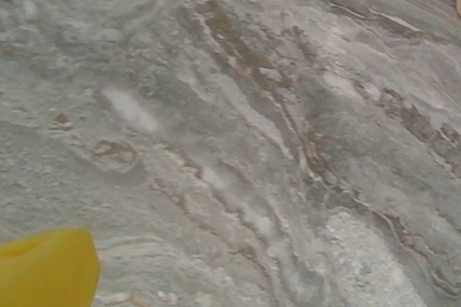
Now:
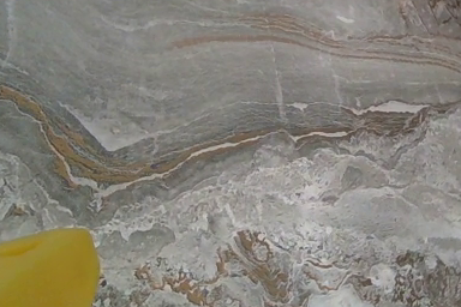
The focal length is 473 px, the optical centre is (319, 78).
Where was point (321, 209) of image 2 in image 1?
[340, 40]
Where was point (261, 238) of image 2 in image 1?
[305, 33]
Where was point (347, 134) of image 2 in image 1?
[363, 18]
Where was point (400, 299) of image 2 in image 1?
[381, 106]
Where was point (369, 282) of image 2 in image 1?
[362, 87]
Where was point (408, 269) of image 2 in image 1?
[390, 97]
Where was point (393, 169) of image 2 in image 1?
[391, 48]
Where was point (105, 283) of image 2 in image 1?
[233, 10]
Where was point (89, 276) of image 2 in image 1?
on the gripper
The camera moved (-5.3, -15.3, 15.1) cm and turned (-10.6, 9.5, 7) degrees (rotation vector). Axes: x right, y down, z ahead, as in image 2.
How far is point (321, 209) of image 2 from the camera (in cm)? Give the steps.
Match in image 1: (340, 40)
Lens distortion: small
Without the rotation = (340, 40) rotated by (10.6, -9.5, -7) degrees = (250, -49)
Parallax in y = -49 − 209 = -258 px
Pixels from centre = -49 − 78 = -127 px
Depth = (focal length × move down − pixels from centre × move ahead) ÷ parallax = (473 × (-15.3) − (-127) × 15.1) ÷ (-258) = (-7236.9 − (-1917.7)) ÷ (-258) = -5319.2 ÷ (-258) = 20.6 cm
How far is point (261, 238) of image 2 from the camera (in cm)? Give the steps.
Match in image 1: (305, 33)
Lens distortion: small
Without the rotation = (305, 33) rotated by (10.6, -9.5, -7) degrees = (212, -53)
Parallax in y = -53 − 238 = -291 px
Pixels from centre = -53 − 78 = -131 px
Depth = (focal length × move down − pixels from centre × move ahead) ÷ parallax = (473 × (-15.3) − (-131) × 15.1) ÷ (-291) = (-7236.9 − (-1978.1)) ÷ (-291) = -5258.8 ÷ (-291) = 18.1 cm
